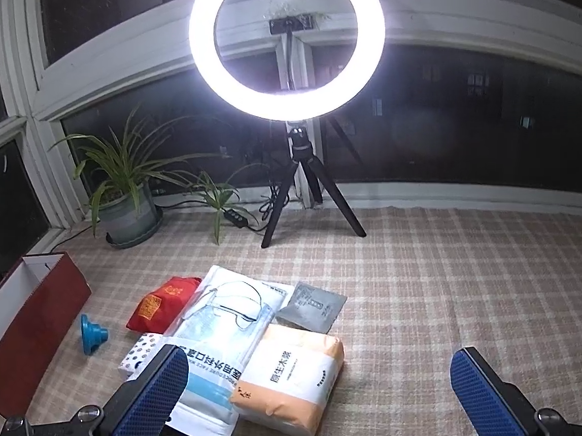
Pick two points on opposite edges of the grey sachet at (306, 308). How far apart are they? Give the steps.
True size ≈ 7.0 cm
Edges: (286, 302), (336, 317)
Apparent size = sqrt((336 - 286)^2 + (317 - 302)^2) = 52 px
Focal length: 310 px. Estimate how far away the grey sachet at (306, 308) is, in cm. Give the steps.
Depth = focal length * true size / apparent size = 310 * 7.0 / 52 = 41.7 cm
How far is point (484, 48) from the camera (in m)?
0.406
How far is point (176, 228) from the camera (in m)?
0.621
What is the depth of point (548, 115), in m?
0.467
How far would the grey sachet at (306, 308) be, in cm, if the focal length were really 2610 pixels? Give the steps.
Depth = focal length * true size / apparent size = 2610 * 7.0 / 52 = 351.3 cm
